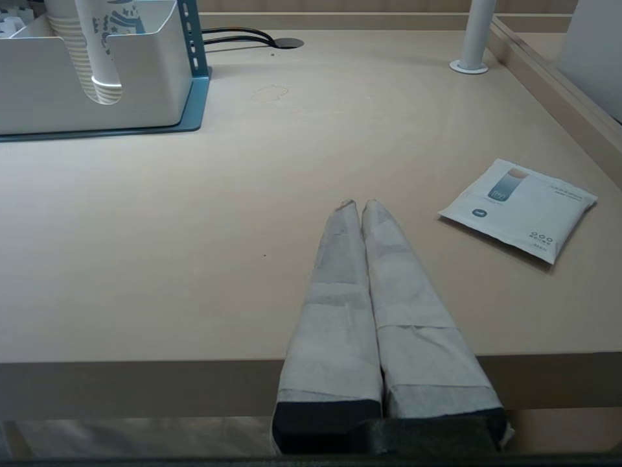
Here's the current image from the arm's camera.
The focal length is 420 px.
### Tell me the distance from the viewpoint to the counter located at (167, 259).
Roughly 34.3 cm

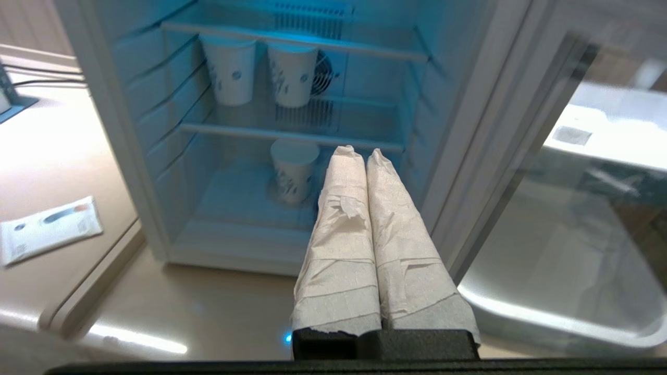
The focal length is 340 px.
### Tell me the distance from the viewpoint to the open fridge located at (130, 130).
Roughly 35.1 cm

